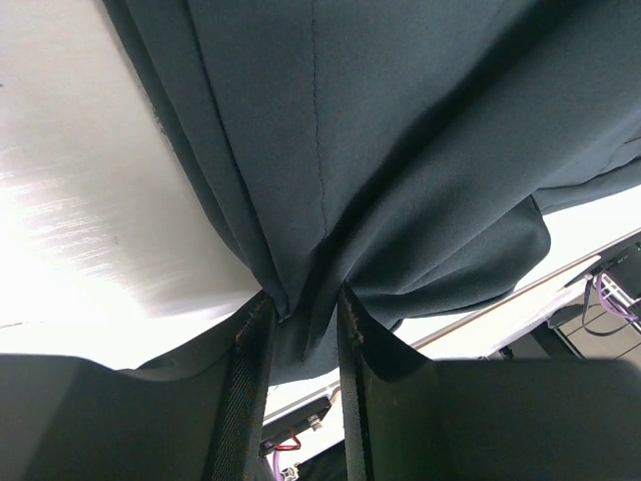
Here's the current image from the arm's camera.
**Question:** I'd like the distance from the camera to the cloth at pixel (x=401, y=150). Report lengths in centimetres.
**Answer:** Around 11.1 centimetres.

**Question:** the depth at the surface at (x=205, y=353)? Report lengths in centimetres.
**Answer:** About 8.1 centimetres.

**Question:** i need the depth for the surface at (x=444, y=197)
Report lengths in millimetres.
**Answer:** 124 millimetres.

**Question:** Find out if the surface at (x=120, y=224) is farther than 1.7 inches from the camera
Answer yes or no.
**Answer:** Yes

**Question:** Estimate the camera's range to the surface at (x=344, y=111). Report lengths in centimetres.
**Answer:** Roughly 8.5 centimetres from the viewpoint.

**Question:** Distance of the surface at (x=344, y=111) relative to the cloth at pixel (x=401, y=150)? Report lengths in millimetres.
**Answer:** 31 millimetres or so.

